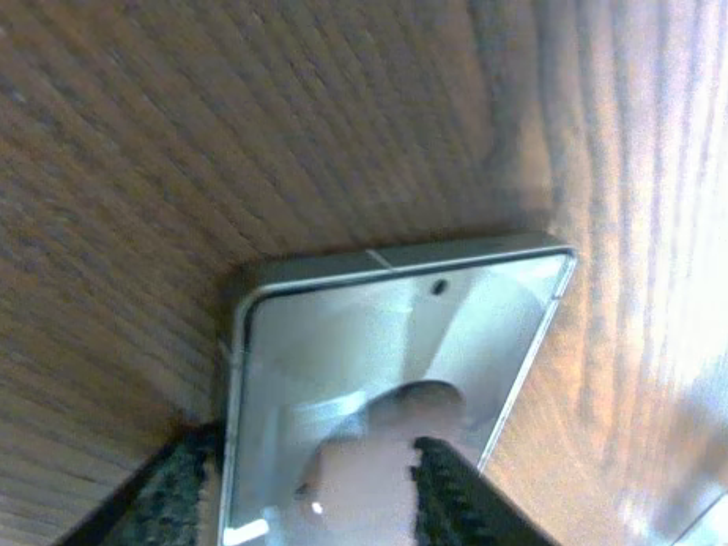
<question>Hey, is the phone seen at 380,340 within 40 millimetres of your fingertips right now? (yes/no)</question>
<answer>Yes.</answer>
